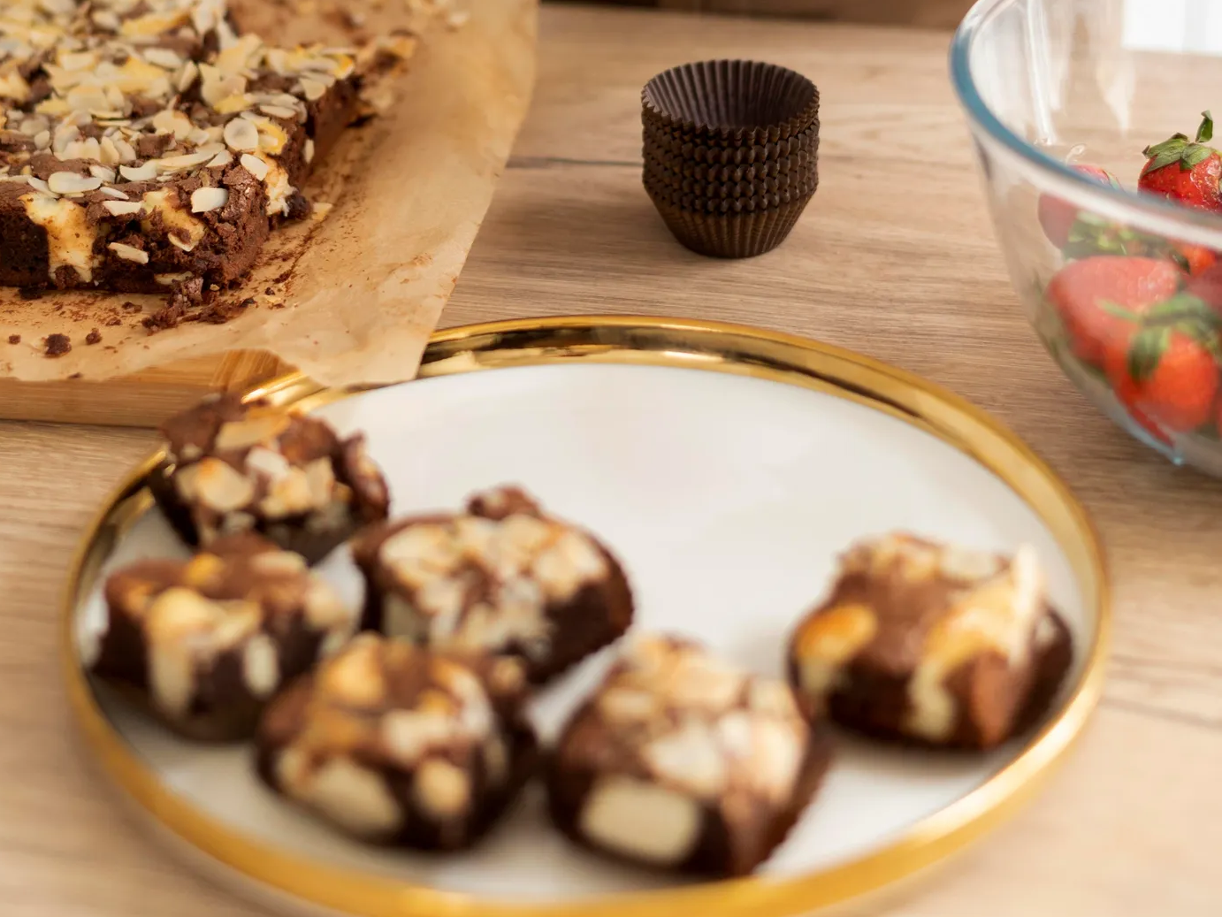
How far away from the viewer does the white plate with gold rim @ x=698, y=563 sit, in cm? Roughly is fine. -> 75
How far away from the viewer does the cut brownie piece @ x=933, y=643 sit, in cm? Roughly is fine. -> 68
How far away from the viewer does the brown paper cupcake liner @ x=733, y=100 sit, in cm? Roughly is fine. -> 94
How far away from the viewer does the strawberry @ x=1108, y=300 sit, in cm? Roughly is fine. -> 77
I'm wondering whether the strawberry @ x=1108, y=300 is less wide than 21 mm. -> nope
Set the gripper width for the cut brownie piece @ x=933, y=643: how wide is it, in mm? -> 64
